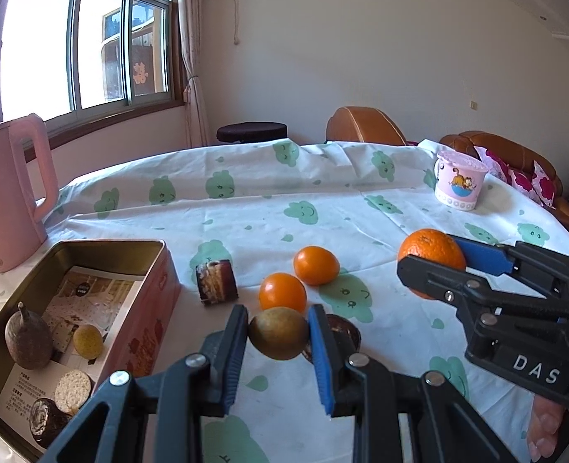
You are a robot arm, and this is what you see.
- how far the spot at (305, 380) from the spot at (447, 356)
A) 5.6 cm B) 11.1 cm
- B
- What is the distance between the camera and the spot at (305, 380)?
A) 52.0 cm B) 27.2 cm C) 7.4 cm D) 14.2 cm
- D
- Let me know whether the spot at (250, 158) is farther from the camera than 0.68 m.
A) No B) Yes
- A
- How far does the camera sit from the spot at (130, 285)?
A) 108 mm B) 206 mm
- B
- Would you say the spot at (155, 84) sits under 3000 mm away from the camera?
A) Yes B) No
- A
